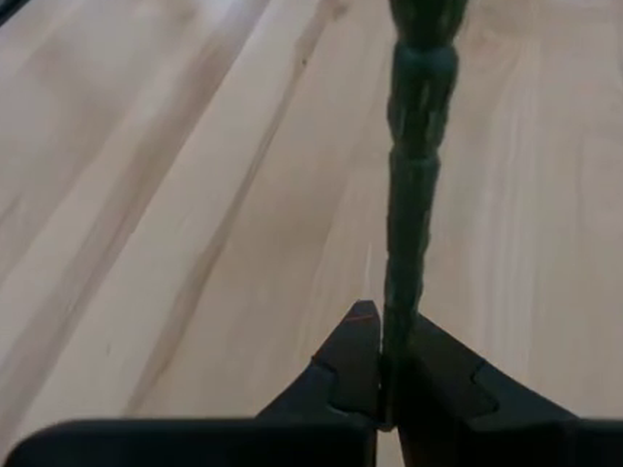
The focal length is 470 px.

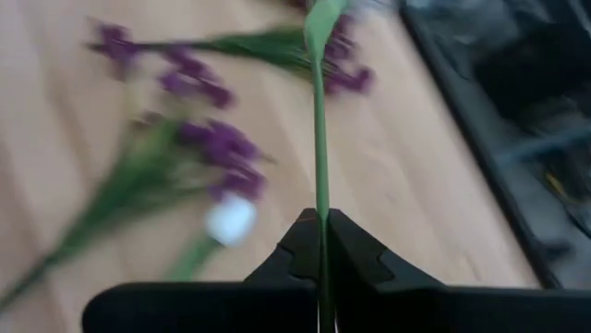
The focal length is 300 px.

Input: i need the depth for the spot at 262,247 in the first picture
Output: The camera depth at the spot at 262,247 in the first picture is 0.22 m.
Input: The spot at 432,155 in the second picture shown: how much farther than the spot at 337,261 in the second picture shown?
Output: From the camera, the spot at 432,155 in the second picture shown is more distant than the spot at 337,261 in the second picture shown by 0.36 m.
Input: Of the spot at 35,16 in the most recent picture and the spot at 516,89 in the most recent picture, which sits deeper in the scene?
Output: Comparing how far the spot at 35,16 in the most recent picture and the spot at 516,89 in the most recent picture are from the camera, the farther is the spot at 516,89 in the most recent picture.
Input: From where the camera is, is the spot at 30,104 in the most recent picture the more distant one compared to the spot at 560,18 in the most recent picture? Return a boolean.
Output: False
